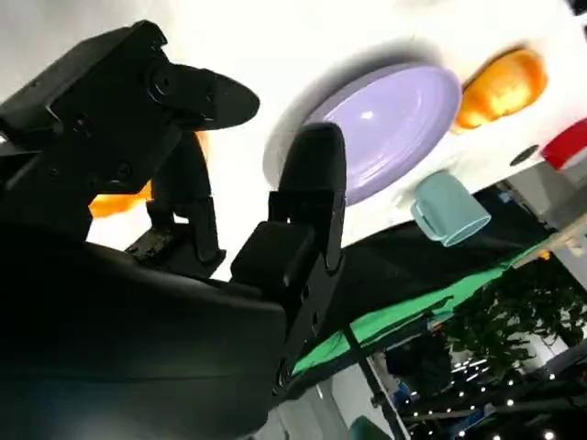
nearer item, the spot at pixel (432,304) vs the plate at (394,128)	the plate at (394,128)
viewer distance to the mug at (449,215)	50.2 cm
measured depth of the spot at pixel (334,330)	90.9 cm
lens-to-spot at pixel (428,302) distance	105.1 cm
depth to the spot at pixel (306,385)	121.2 cm
the plate at (394,128) / the mug at (449,215) distance	19.5 cm
